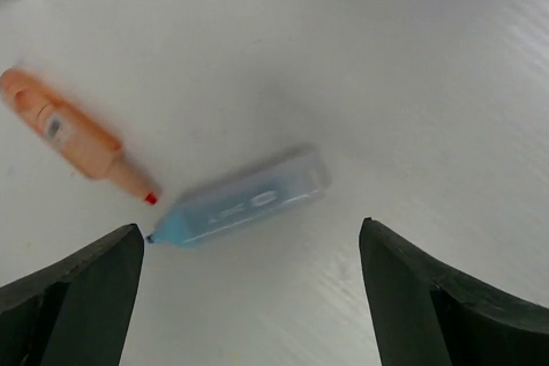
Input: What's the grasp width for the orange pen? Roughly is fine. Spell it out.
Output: one inch
